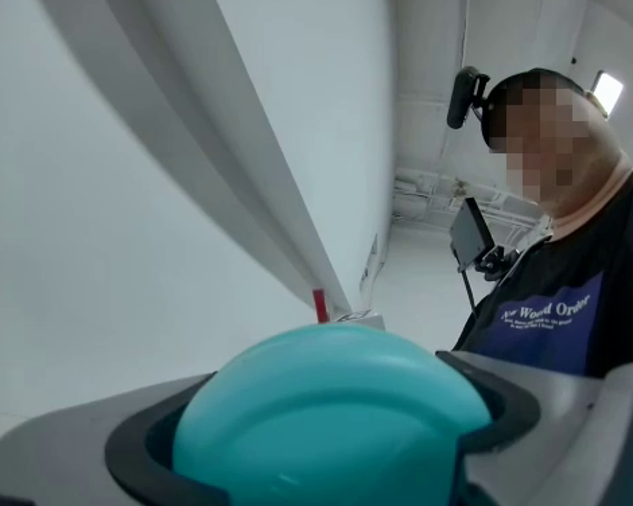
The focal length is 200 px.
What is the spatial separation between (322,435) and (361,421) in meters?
0.02

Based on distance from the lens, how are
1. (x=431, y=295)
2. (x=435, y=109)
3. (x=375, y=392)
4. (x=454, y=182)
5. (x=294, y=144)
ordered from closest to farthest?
1. (x=375, y=392)
2. (x=294, y=144)
3. (x=435, y=109)
4. (x=454, y=182)
5. (x=431, y=295)

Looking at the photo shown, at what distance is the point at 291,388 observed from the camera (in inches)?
2.44

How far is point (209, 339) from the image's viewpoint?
530 mm

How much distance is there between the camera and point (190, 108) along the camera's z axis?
335mm

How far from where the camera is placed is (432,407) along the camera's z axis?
0.06 m

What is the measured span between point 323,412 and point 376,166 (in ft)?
4.43

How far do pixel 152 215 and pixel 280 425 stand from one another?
0.43m

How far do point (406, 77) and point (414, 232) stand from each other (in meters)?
1.98

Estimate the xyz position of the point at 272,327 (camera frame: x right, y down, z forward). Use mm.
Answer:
(-191, 322, 840)

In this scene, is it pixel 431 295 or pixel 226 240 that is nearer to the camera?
pixel 226 240

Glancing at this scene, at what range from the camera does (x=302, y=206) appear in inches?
21.80

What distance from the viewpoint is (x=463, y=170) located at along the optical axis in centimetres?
182.2

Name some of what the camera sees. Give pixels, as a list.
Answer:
- spray bottle [334, 455]

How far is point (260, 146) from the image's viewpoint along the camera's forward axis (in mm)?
404

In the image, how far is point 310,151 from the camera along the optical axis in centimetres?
49.5

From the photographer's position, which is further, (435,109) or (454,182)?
(454,182)

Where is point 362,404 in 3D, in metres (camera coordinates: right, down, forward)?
(0.016, 0.054, 0.061)
